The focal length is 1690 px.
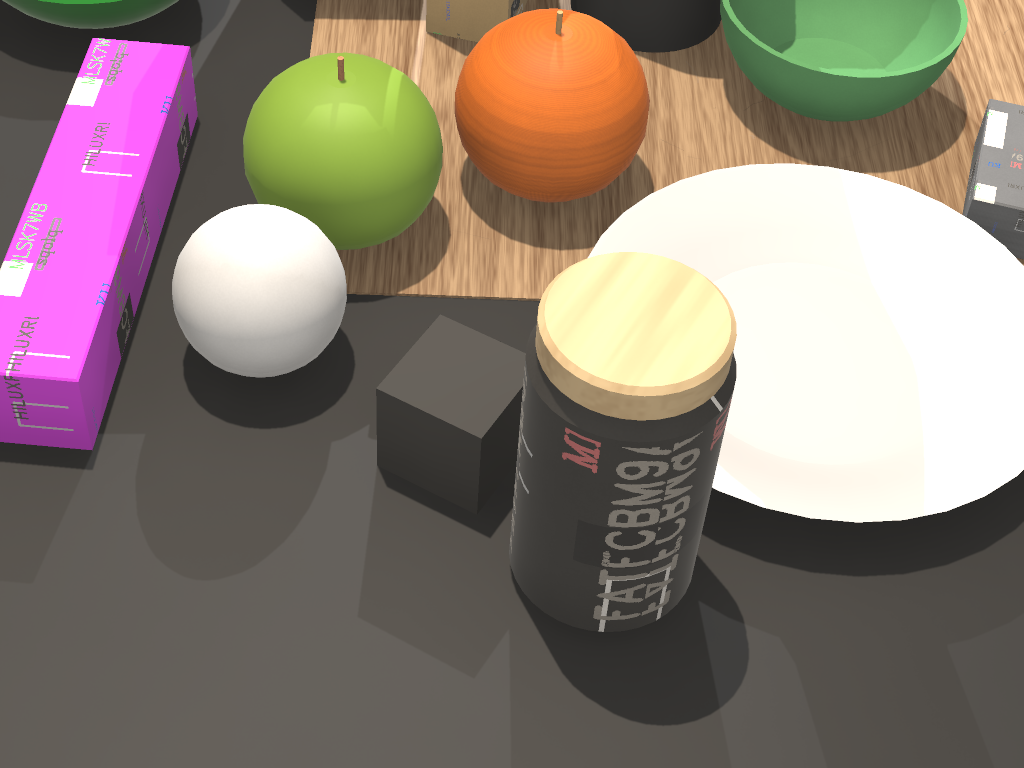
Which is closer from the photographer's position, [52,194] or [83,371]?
[83,371]

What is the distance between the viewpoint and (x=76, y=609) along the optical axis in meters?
0.588

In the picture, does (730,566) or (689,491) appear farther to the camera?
(730,566)

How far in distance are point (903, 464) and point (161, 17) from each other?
1.375 feet

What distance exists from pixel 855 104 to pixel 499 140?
16.8cm

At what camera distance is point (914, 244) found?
2.341ft

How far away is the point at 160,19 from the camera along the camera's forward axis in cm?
81.5

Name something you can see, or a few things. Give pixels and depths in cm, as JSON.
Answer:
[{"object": "jar", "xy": [619, 438], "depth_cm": 50.9}, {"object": "ball", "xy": [259, 290], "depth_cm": 61.7}]

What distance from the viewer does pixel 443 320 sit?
62.9 centimetres

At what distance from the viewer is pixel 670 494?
0.534 metres

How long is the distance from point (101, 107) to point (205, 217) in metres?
0.062

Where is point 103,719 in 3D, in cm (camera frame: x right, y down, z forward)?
(-13.6, 11.1, 56.0)

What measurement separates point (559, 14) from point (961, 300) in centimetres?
20.3

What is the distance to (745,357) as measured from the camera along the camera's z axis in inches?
26.69

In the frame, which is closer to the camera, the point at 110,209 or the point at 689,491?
the point at 689,491

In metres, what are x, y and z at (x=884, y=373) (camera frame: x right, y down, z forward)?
(0.149, -0.004, 0.676)

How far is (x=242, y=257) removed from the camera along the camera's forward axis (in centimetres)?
61.8

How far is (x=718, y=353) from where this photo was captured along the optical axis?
0.508 metres
